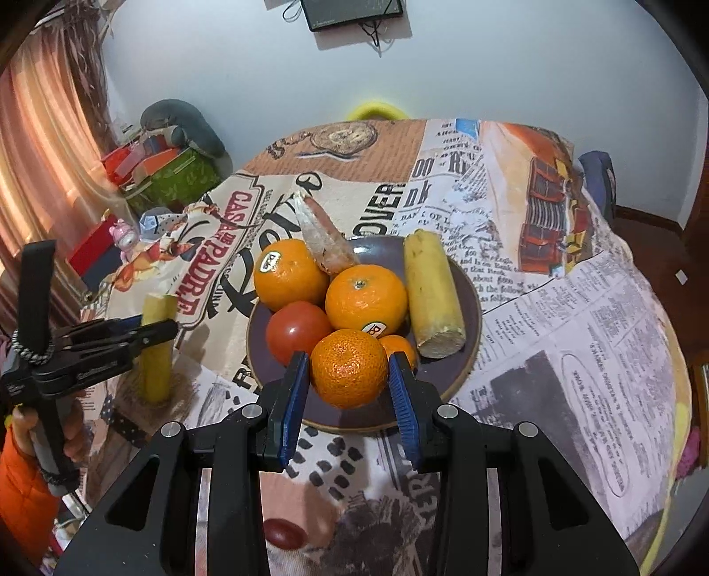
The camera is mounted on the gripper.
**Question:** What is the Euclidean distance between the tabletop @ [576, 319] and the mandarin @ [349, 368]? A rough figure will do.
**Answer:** The tabletop @ [576, 319] and the mandarin @ [349, 368] sit about 21 cm from each other.

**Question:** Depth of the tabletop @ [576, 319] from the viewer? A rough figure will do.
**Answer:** In this image, the depth of the tabletop @ [576, 319] is roughly 17 cm.

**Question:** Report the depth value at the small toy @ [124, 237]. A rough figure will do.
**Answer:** The small toy @ [124, 237] has a depth from the camera of 71 cm.

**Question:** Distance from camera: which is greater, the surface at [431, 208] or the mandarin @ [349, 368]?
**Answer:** Depth comparison of the surface at [431, 208] and the mandarin @ [349, 368]: the farther is the surface at [431, 208].

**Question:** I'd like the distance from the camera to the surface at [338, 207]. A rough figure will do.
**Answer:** Along the camera's viewing axis, the surface at [338, 207] is 37 cm out.

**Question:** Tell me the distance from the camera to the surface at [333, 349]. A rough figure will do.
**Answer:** The distance between the lens and the surface at [333, 349] is 12 cm.

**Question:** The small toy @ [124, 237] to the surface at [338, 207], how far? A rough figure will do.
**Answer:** From the small toy @ [124, 237] to the surface at [338, 207] it is 83 cm.

